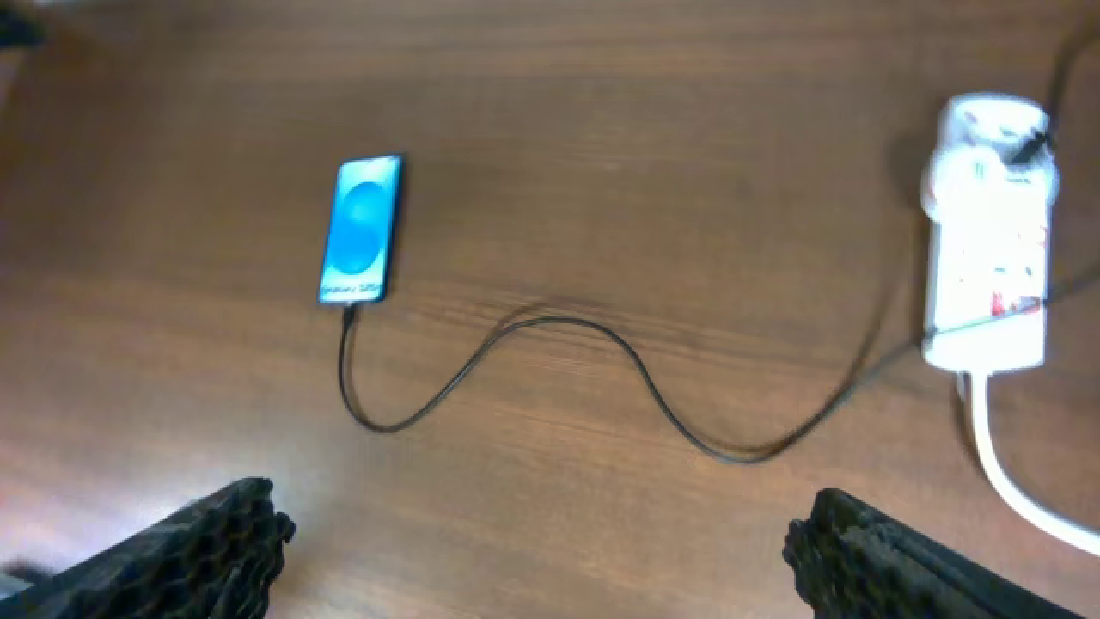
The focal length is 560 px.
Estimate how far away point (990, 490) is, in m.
0.38
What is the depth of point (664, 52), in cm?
54.3
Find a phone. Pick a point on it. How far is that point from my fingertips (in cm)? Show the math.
Where the fingertips would meet: at (543, 512), depth: about 9.5 cm
Phone: at (368, 177), depth: about 58.6 cm
Forward = object depth - fingertip depth = 58.6 - 9.5 = 49.1 cm
Right of the fingertips: about -18.5 cm
Down from the fingertips: about -17.1 cm
Total distance = sqrt(forward^2 + right^2 + down^2) = sqrt(49.1^2 + (-18.5)^2 + (-17.1)^2) = 55.2 cm
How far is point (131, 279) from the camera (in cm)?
65.0
